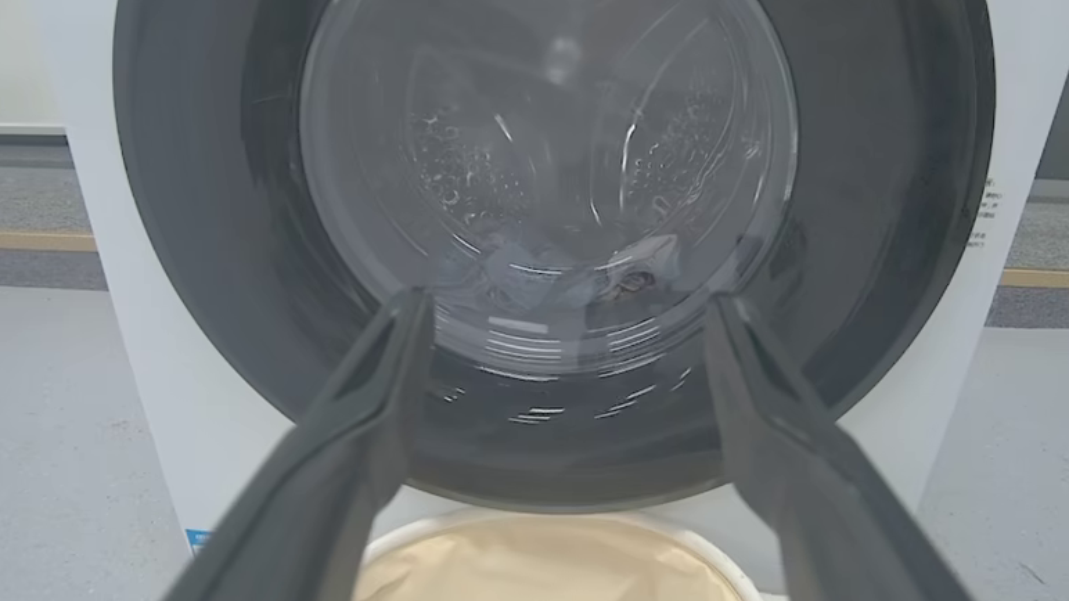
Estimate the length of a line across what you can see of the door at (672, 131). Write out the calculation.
Actual size ≈ 50.2 cm
Edges: (118, 131), (992, 131)
Size in the image = 992 - 118 = 874 px
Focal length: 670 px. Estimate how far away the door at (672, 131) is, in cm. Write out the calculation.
Depth = focal length * actual size / size in the image = 670 * 50.2 / 874 = 38.5 cm
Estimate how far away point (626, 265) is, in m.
0.48
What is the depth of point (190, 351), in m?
0.48
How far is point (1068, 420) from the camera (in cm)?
103.0
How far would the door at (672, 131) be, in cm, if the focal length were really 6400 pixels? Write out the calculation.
Depth = focal length * actual size / size in the image = 6400 * 50.2 / 874 = 367.6 cm
